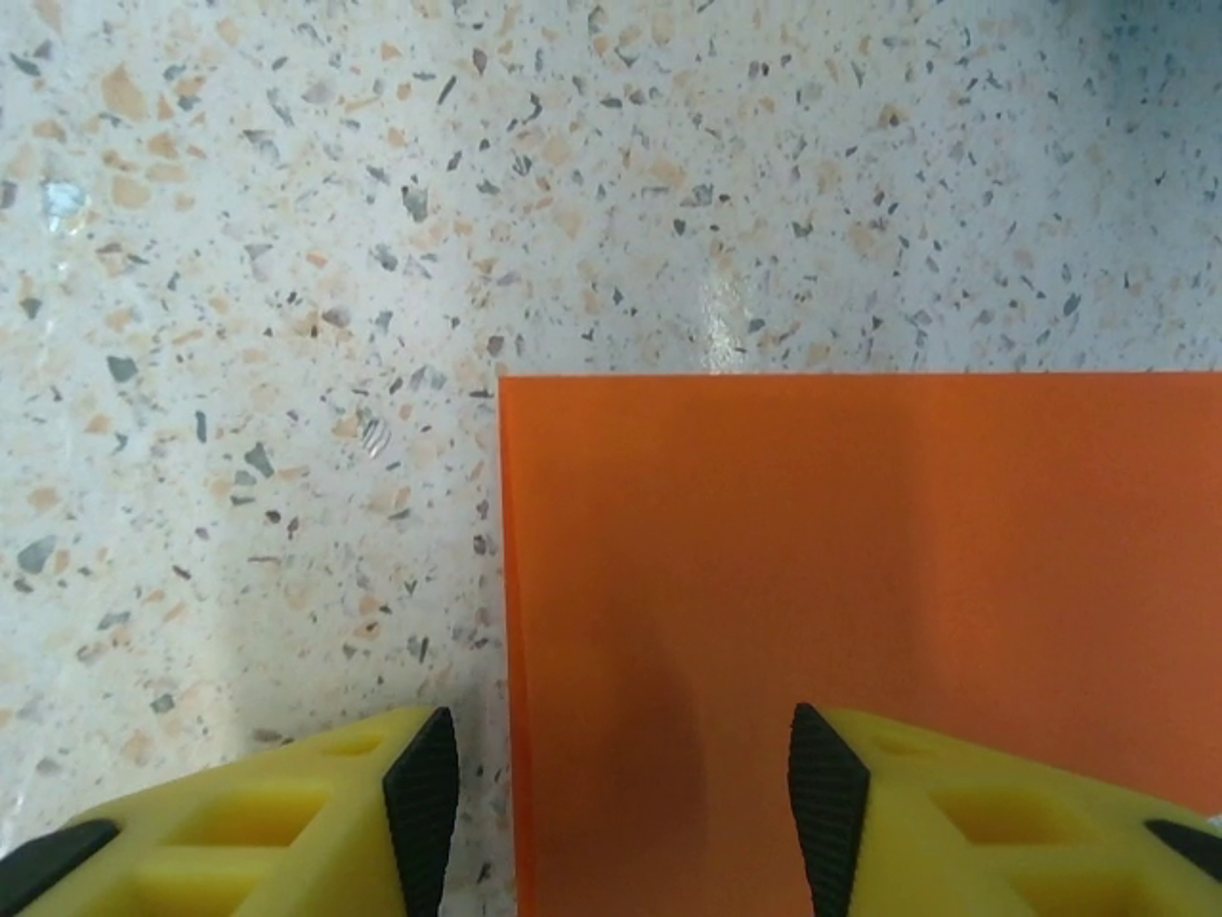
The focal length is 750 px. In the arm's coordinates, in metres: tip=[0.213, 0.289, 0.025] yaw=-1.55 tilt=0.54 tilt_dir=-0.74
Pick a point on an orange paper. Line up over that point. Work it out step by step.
Orange paper: at (978, 558)
Going straight down, the gripper lands at: (578, 696)
Offset right in the image ≈ 0.076 m
Offset up in the image ≈ 0.013 m
Image right, in the arm's axes = (cos(yaw), sin(yaw)) = (cos(-1.55), sin(-1.55)) = (0.021, -1.000)
Image up, in the arm's axes = (-sin(yaw), cos(yaw)) = (1.000, 0.021)
Move = offset right · image right + offset up · image up = 0.076 · (0.021, -1.000) + 0.013 · (1.000, 0.021) = (0.015, -0.076) m
Target = tip + move = (0.213, 0.289) + (0.015, -0.076) = (0.228, 0.213) m
Distance to move = √(0.015² + (-0.076)²) = 0.077 m
Lined up already (within 0.02 m)? 0.077 ≥ 0.02, so no
